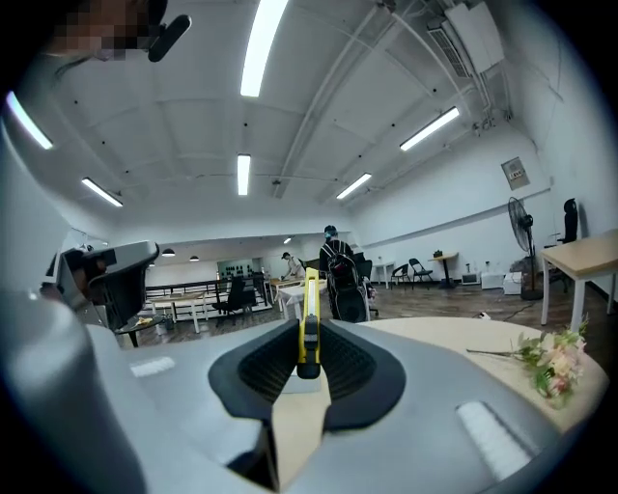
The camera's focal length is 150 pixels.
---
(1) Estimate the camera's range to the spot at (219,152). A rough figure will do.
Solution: 8 ft
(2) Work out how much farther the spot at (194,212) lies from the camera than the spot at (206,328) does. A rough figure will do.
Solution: 3 ft
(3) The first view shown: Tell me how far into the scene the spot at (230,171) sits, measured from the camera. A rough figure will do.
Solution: 11 ft
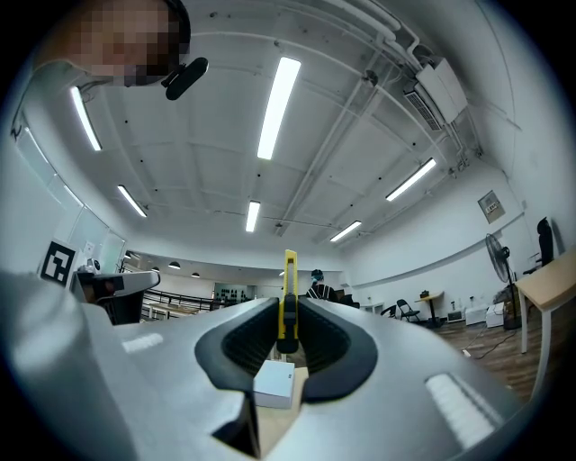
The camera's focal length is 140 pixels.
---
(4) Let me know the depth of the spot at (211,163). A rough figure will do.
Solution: 9 ft
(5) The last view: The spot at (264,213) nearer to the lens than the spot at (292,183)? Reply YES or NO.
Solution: NO
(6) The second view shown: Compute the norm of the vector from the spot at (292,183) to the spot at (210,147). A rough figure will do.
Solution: 7 ft
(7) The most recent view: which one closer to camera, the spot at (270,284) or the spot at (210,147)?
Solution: the spot at (210,147)
